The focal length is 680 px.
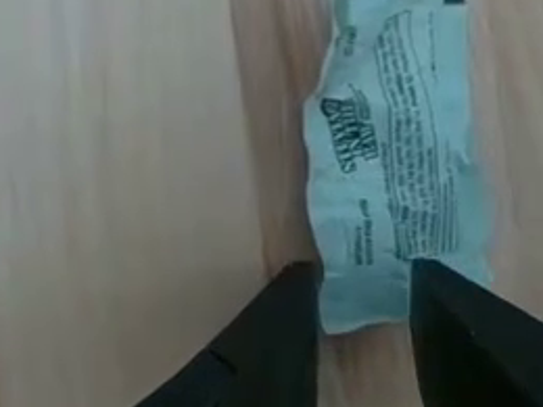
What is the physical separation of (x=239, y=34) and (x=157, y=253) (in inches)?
1.45

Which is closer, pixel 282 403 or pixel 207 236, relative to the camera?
pixel 282 403

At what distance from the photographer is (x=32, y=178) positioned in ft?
0.33

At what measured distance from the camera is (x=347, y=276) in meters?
0.11

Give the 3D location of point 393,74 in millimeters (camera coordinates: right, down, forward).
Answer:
(20, -21, 107)

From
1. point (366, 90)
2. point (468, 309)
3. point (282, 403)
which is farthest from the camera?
point (366, 90)

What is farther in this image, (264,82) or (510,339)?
(264,82)

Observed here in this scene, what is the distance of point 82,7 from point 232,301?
5.1 centimetres

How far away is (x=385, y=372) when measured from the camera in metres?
0.12

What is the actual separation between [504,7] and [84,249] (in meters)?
0.08

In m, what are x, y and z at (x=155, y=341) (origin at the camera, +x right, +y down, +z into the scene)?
(-0.018, 0.021, 0.106)

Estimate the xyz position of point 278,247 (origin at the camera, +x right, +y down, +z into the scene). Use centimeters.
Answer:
(0.1, 0.7, 11.0)

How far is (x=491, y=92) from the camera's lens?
11.8 cm

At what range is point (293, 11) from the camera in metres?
0.11

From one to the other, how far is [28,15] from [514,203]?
87mm

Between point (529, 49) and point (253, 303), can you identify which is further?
point (529, 49)

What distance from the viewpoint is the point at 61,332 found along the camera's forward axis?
0.10m

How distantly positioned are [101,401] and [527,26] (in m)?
0.10

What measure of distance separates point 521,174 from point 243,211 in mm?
51

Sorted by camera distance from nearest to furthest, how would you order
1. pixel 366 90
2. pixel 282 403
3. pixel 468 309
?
pixel 282 403 < pixel 468 309 < pixel 366 90

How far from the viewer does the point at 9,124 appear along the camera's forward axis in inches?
3.94

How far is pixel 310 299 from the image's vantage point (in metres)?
0.09

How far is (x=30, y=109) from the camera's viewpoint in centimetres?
10.1
